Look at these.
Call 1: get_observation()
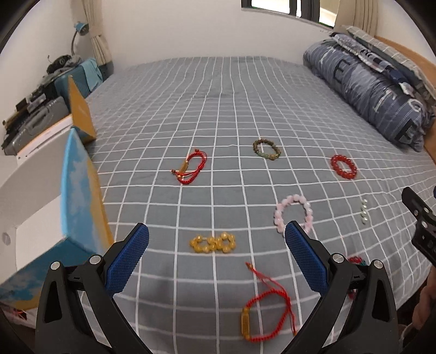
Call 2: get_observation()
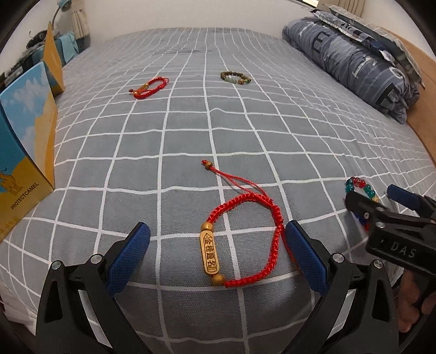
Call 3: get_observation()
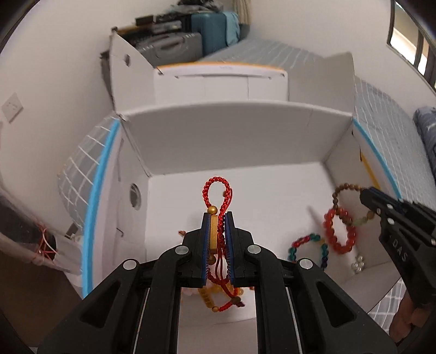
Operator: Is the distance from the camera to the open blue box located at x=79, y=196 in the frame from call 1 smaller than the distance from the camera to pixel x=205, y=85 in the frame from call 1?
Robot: Yes
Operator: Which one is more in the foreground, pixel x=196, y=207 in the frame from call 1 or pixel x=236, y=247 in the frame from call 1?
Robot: pixel x=236, y=247 in the frame from call 1
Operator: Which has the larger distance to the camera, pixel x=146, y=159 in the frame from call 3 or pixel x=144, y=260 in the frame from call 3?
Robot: pixel x=146, y=159 in the frame from call 3
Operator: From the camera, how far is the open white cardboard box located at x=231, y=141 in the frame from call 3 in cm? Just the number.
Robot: 21.8
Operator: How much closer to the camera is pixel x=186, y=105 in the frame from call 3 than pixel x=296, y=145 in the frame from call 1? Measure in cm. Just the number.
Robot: 18.1
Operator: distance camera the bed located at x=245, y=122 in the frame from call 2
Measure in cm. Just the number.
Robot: 18.4
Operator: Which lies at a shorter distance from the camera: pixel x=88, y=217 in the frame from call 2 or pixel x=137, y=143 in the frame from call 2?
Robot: pixel x=88, y=217 in the frame from call 2
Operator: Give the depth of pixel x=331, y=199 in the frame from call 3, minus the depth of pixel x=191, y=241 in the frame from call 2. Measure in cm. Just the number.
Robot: 13.9
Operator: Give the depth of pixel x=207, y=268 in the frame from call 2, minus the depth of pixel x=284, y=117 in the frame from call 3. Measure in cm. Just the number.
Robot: -10.5
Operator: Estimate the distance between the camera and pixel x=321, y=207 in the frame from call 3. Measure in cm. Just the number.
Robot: 23.1
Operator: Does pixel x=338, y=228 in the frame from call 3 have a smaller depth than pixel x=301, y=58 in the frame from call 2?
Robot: Yes
